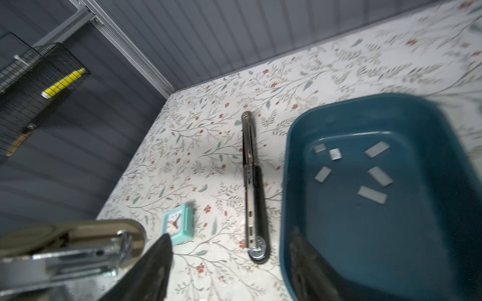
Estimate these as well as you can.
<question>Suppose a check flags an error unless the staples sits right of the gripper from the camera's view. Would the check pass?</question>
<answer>yes</answer>
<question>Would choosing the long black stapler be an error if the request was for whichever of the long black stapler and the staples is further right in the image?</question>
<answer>yes</answer>
